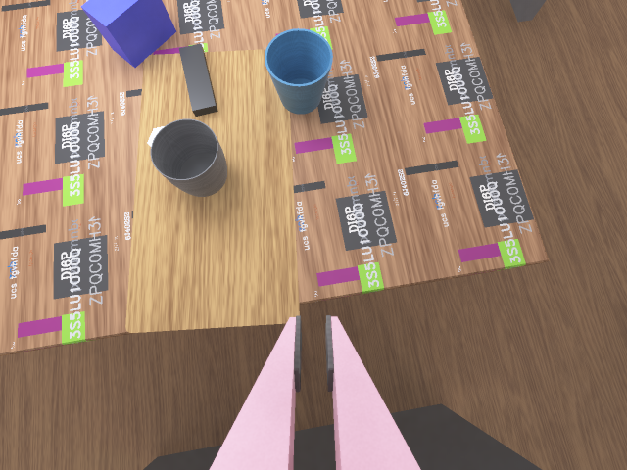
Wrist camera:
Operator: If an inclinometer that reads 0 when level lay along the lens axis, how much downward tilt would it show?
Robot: 76°.
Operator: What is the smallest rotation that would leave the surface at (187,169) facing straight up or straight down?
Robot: 1°.
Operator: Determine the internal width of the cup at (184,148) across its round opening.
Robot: 7.6 centimetres.
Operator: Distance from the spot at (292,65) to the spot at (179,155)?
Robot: 20.0 centimetres.
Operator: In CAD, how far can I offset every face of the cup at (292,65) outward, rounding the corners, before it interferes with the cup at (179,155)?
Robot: 10.0 centimetres.
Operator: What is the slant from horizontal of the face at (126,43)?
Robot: 90°.
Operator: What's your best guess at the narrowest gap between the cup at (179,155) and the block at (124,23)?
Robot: 16.8 centimetres.
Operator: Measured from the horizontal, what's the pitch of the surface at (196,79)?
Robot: 0°.
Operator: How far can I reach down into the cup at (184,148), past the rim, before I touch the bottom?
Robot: 7.1 centimetres.
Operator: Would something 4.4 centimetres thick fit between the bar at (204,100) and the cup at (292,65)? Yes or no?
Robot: Yes.
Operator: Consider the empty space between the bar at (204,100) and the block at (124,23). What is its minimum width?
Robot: 3.8 centimetres.
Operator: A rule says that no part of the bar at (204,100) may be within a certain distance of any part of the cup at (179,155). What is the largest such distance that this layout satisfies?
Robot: 5.5 centimetres.
